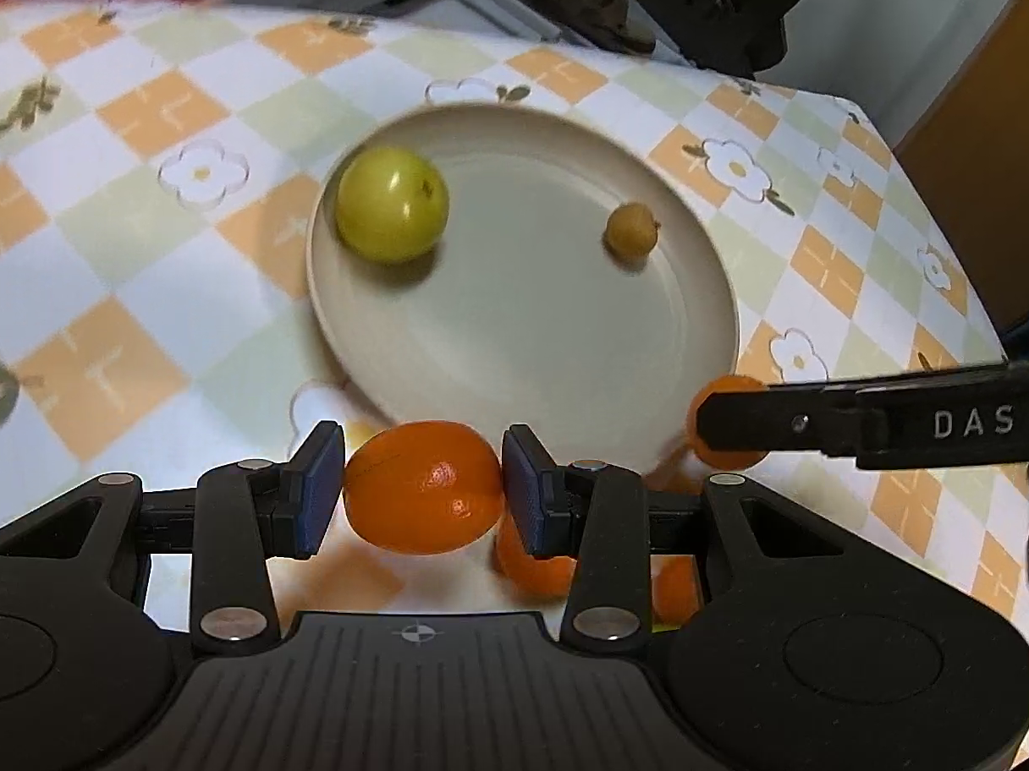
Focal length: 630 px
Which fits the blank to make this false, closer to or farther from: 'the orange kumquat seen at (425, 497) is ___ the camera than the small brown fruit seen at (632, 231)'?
Farther from
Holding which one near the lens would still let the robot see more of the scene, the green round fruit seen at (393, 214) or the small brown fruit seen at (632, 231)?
The small brown fruit
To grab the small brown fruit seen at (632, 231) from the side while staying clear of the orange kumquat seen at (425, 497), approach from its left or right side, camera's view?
Right
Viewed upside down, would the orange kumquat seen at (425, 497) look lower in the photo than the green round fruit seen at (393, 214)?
No
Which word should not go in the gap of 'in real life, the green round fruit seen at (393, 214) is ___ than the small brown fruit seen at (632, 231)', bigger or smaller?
Smaller
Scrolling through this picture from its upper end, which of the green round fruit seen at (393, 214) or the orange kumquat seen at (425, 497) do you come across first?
The green round fruit
